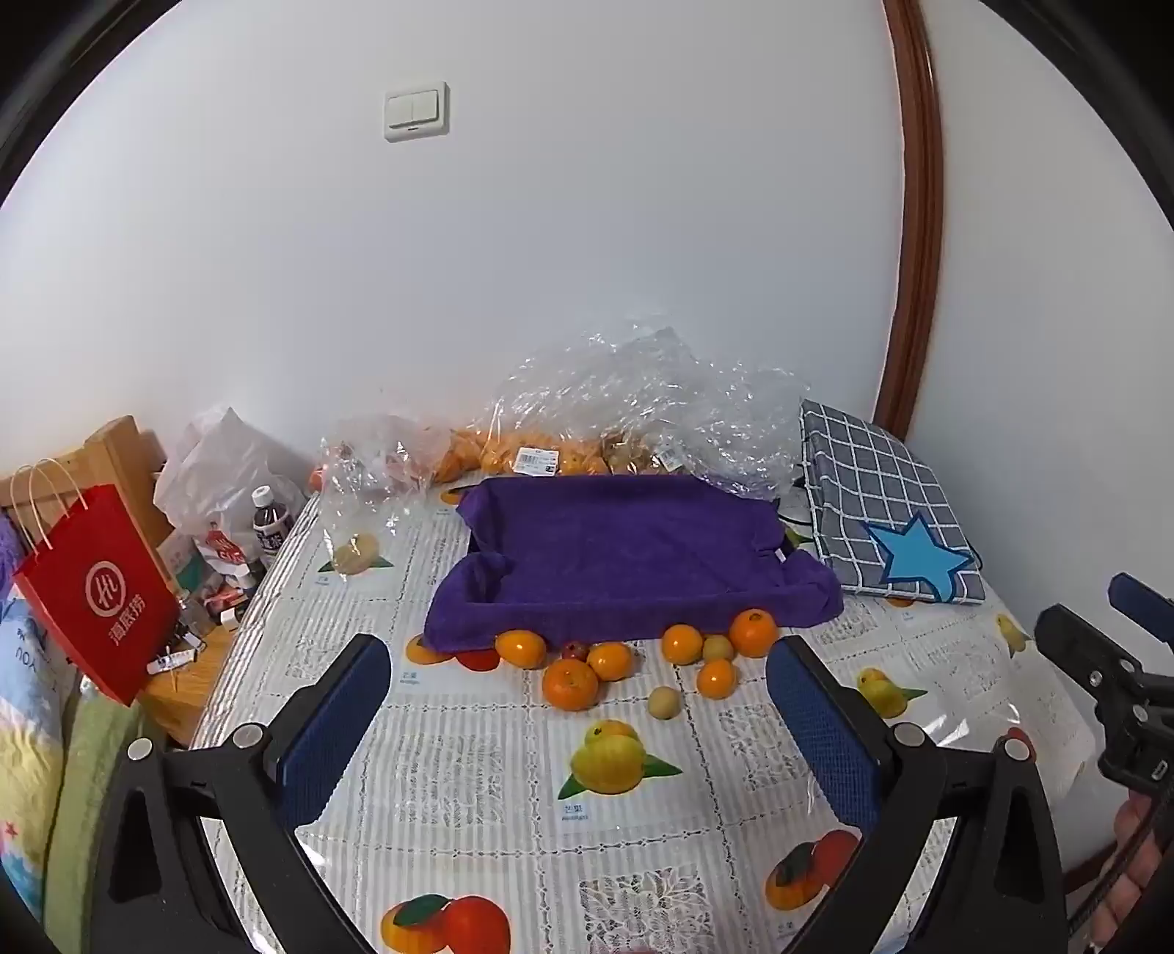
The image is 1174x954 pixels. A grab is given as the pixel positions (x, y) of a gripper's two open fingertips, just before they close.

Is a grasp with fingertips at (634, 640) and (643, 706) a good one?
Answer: No

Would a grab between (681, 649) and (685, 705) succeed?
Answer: No

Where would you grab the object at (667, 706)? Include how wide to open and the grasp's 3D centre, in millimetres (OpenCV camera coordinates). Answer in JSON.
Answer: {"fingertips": [[635, 699], [689, 713]], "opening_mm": 44, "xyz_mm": [63, 152, 319]}

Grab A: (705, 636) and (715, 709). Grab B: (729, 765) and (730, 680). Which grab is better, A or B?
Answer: A

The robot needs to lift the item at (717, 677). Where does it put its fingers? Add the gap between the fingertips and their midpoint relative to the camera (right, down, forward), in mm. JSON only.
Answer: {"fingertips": [[646, 651], [747, 682]], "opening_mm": 90, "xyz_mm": [96, 130, 347]}

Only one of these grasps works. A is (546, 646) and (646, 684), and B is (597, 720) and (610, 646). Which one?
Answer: B

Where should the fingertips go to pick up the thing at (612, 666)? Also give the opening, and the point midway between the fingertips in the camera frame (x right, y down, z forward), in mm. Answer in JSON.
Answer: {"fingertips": [[532, 686], [639, 663]], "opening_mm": 88, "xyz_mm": [6, 132, 341]}

